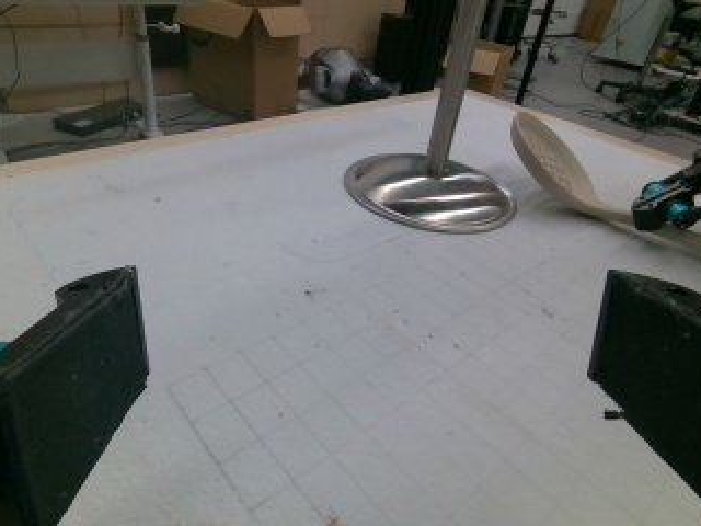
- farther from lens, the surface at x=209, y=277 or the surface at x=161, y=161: The surface at x=161, y=161
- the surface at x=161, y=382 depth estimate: 0.215 m
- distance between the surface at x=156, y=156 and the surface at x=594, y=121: 3.160 m
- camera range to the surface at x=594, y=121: 2.991 m
